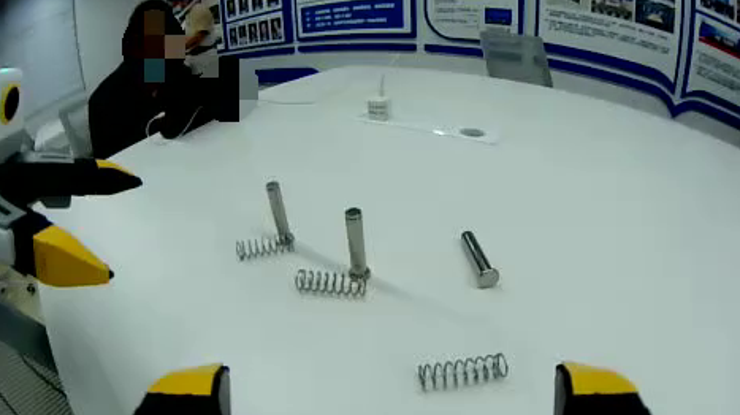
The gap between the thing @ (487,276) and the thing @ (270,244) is 14.7cm.
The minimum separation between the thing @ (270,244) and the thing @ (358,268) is 6.6cm.
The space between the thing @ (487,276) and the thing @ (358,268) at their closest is 7.6cm.
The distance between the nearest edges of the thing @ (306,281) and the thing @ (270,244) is 4.3cm.
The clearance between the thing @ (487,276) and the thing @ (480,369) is 6.2cm.
